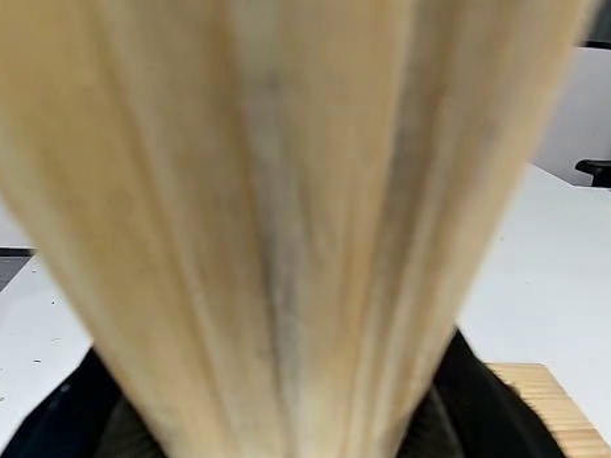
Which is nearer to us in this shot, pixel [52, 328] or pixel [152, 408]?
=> pixel [152, 408]
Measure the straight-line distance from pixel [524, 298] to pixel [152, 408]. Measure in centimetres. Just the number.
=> 40.3
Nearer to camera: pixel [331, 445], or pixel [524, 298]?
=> pixel [331, 445]
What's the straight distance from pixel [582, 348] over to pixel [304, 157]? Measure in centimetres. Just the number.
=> 37.7
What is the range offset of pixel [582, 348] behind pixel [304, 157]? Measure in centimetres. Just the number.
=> 28.1
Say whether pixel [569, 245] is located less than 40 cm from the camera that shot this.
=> No
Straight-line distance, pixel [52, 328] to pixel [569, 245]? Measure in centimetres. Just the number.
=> 56.1
